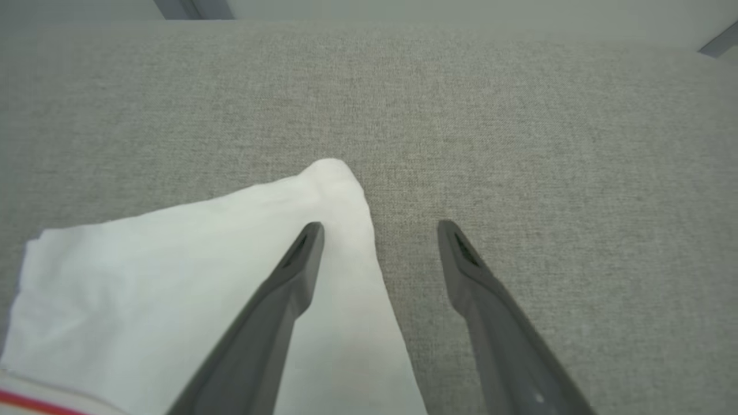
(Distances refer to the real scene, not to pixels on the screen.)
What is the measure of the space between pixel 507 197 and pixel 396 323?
75mm

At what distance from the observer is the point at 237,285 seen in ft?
0.356

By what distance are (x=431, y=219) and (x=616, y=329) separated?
8.9cm

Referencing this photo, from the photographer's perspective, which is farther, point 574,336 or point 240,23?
point 240,23

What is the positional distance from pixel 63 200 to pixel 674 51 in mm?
365

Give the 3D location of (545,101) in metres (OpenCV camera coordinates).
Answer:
(0.098, -0.058, 0.155)

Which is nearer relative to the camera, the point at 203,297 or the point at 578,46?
the point at 203,297

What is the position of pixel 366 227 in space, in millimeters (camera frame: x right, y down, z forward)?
(0, 9, 119)

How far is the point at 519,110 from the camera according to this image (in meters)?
0.151

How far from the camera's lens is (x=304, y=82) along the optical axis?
0.148 metres

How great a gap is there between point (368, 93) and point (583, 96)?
0.124 meters

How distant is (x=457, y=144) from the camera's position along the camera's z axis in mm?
139

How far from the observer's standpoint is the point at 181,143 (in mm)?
129

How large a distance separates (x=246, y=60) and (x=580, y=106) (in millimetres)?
187

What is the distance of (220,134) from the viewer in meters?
0.132

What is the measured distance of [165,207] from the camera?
0.385 ft

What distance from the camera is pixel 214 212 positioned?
0.117 metres

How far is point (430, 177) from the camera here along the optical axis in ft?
0.429

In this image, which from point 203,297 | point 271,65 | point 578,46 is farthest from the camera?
point 578,46

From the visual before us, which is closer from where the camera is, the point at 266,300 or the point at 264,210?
the point at 266,300

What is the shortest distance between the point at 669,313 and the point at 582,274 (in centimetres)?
4.3

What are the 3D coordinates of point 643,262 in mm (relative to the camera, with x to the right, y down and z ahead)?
(126, 26, 125)

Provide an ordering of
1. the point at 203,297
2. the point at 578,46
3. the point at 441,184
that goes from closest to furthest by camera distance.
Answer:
the point at 203,297 → the point at 441,184 → the point at 578,46
